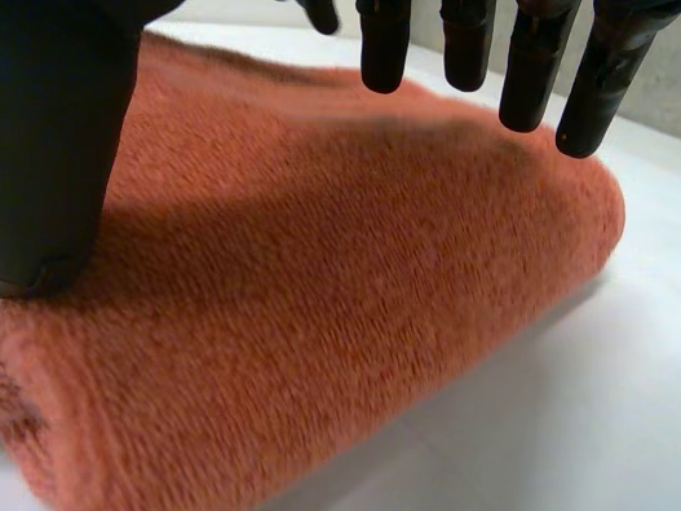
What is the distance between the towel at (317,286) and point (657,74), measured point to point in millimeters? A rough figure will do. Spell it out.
Five hundred ninety-three millimetres
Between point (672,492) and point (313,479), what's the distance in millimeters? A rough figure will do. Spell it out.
Ninety-seven millimetres
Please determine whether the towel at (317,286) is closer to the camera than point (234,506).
No
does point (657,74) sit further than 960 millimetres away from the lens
No
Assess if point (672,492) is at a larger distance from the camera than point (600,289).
No
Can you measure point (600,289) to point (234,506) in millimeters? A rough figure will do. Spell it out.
One hundred eighty-two millimetres
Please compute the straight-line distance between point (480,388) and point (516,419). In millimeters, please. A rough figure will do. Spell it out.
Fourteen millimetres
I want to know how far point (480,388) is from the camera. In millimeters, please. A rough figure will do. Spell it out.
One hundred fifty-five millimetres
